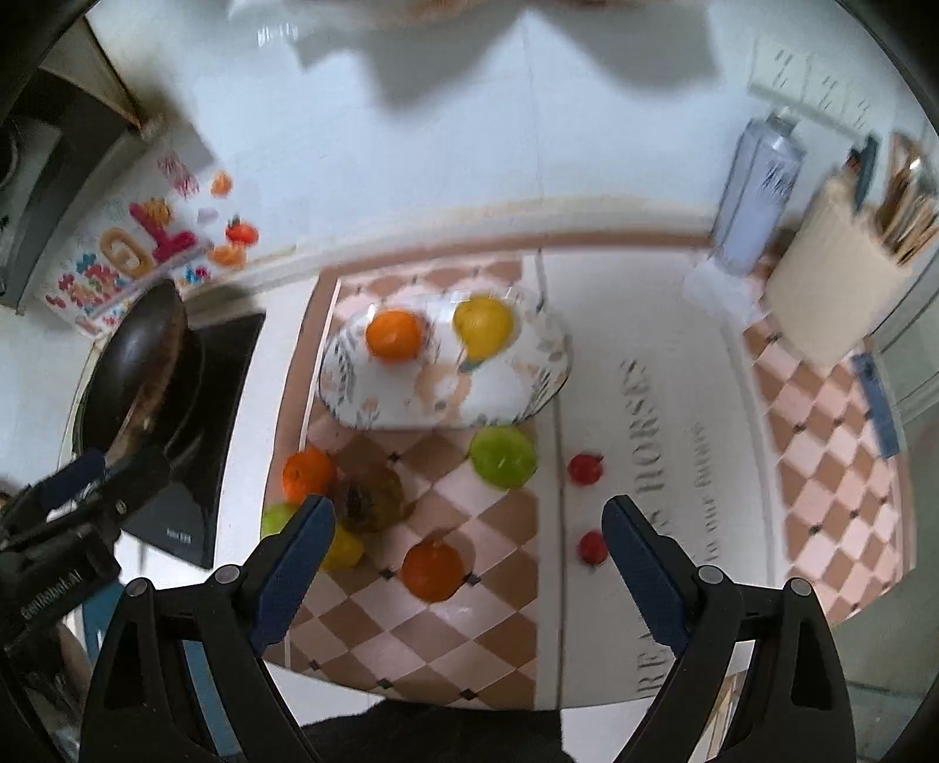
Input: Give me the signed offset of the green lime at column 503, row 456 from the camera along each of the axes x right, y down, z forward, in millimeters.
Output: (31, 48, 298)
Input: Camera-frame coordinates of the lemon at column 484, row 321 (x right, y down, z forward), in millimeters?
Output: (17, -74, 344)
